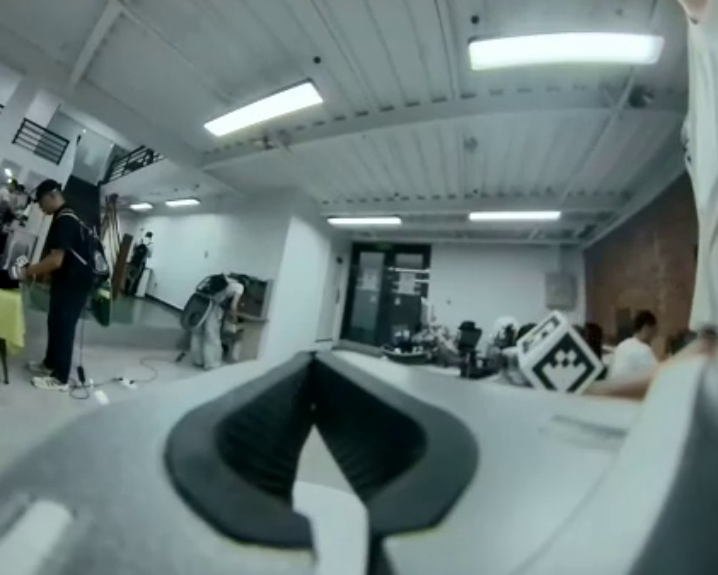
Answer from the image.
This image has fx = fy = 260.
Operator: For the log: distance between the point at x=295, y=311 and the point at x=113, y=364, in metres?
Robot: 2.88 metres
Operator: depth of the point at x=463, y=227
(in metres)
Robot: 4.83 metres
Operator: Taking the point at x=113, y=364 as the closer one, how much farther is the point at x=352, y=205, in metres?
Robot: 2.56 metres
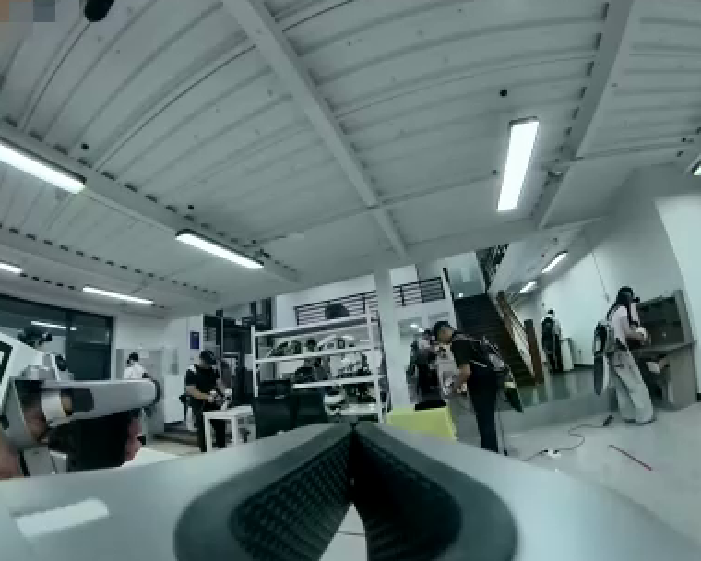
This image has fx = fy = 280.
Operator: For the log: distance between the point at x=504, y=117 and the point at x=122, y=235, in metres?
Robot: 4.41 metres
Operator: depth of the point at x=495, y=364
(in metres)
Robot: 2.66 metres
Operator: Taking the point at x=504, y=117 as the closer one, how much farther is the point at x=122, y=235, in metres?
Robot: 0.95 metres
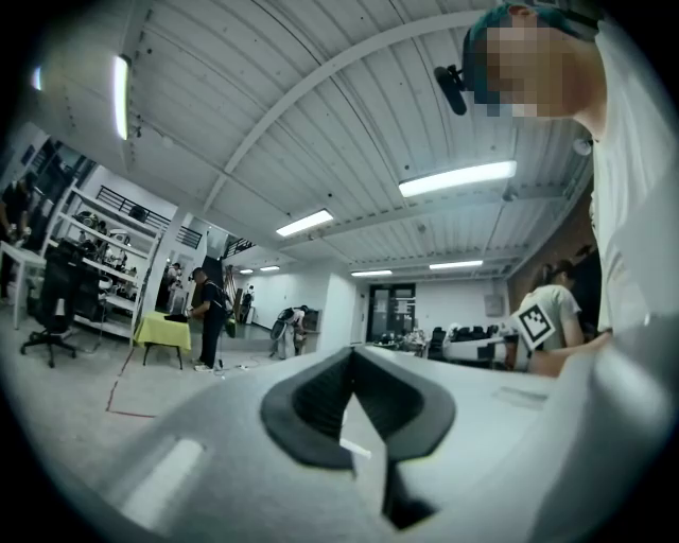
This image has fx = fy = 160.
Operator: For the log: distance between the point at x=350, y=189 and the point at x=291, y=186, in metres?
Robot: 0.95 metres
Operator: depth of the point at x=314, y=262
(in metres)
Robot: 5.17 metres
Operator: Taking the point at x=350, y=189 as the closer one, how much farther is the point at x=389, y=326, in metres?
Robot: 3.41 metres
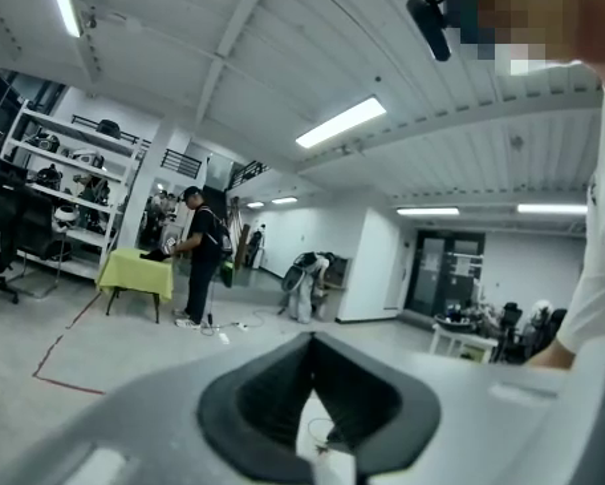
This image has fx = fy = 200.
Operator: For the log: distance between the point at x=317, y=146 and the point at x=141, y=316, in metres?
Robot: 3.56 metres
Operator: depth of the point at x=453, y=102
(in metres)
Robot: 1.56 metres
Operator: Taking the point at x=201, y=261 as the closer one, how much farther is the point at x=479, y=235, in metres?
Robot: 2.02 metres
